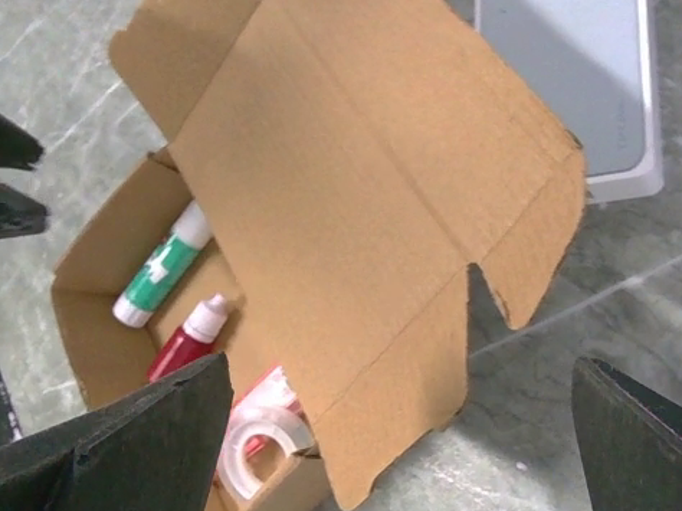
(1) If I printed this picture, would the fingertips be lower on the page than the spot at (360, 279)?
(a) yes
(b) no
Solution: a
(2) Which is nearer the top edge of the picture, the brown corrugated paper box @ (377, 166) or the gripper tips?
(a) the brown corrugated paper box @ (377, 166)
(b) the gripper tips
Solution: a
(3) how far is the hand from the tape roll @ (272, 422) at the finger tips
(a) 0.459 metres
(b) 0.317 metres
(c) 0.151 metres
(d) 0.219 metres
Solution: c
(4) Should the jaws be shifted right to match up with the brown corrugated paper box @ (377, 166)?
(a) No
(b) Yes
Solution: a
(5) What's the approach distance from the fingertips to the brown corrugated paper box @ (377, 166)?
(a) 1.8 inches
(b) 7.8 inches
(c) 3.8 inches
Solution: c
